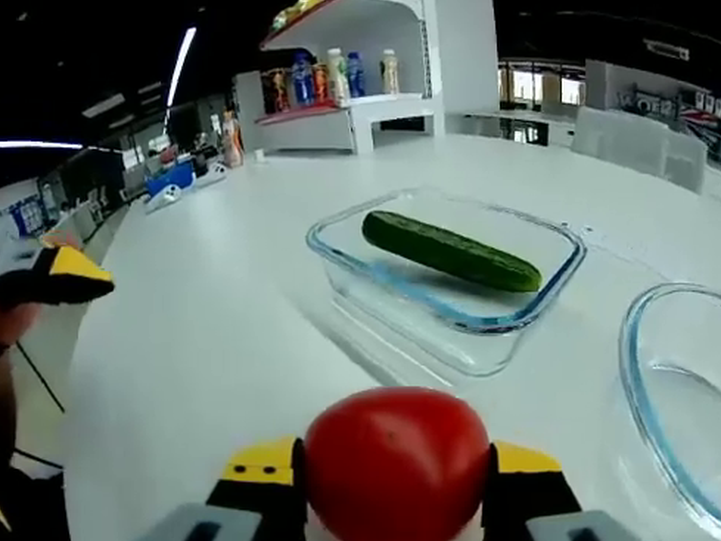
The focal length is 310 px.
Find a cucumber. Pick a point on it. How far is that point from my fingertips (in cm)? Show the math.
Where the fingertips would meet: pixel (415, 420), depth ≈ 12.8 cm
Cucumber: pixel (410, 239), depth ≈ 24.9 cm
Ahead = object depth − fingertip depth = 24.9 − 12.8 = 12.1 cm
Right of the fingertips ≈ 0.6 cm
Down from the fingertips ≈ -9.9 cm
Distance = √(ahead² + right² + down²) = √(12.1² + 0.6² + (-9.9)²) = 15.6 cm
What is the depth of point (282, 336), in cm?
23.6
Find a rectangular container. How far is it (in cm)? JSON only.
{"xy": [463, 342], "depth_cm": 21.3}
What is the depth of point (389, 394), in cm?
9.9
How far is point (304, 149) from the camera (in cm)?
107.8
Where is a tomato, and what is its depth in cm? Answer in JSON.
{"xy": [394, 454], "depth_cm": 7.8}
